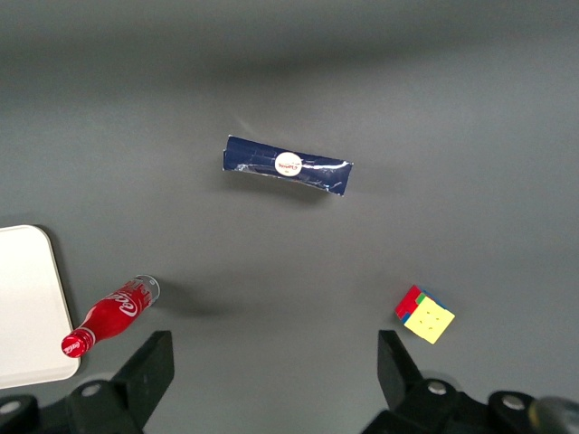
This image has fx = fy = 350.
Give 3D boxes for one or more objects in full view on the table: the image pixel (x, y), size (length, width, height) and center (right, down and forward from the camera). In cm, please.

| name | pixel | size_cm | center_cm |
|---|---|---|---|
| red coca-cola bottle | [112, 315] | [4.6, 4.1, 18.4] | [-23.4, 12.6, 48.4] |

